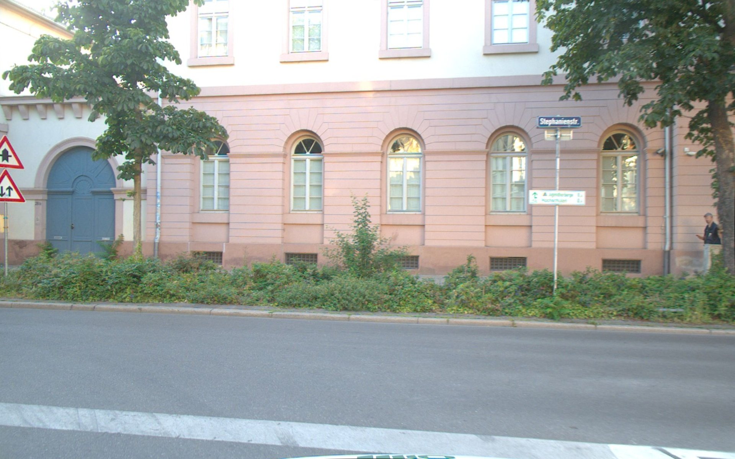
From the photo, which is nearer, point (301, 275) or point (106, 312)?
point (106, 312)

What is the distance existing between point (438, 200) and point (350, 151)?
2998 millimetres

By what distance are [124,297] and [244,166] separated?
7197 mm

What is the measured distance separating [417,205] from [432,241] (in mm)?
1246

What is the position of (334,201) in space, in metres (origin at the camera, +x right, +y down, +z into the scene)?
(-1.18, -0.72, 18.71)

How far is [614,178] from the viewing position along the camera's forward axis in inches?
695

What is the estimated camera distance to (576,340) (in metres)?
8.80

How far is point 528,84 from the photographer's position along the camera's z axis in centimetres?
1760

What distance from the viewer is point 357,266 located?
13.8 m

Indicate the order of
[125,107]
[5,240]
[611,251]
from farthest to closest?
[5,240] → [611,251] → [125,107]

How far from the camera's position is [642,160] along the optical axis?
56.9 ft

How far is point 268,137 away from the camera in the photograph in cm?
1909

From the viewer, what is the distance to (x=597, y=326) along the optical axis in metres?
10.6

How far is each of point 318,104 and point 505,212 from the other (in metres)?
6.39

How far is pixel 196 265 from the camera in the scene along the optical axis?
15.7 m

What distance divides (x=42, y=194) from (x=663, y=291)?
1930 cm

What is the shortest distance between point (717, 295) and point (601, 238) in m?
6.25

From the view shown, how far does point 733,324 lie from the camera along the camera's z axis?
1035cm

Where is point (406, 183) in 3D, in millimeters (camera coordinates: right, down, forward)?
(996, -1210, 18682)

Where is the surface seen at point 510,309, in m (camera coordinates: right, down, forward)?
(2.54, 1.48, 11.50)

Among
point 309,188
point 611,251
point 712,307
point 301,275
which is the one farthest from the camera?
point 309,188

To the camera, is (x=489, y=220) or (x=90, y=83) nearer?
(x=90, y=83)

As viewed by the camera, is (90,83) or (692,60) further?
(90,83)
